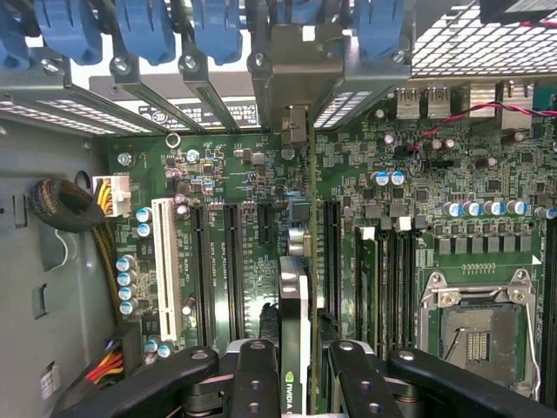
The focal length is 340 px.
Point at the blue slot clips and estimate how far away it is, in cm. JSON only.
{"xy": [144, 27], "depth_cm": 8.6}
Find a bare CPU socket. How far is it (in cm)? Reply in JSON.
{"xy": [479, 327], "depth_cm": 22.1}
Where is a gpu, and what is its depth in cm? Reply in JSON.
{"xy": [295, 340], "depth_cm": 12.9}
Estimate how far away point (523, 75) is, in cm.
17.3
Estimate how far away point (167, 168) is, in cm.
20.9
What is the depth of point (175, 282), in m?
0.209
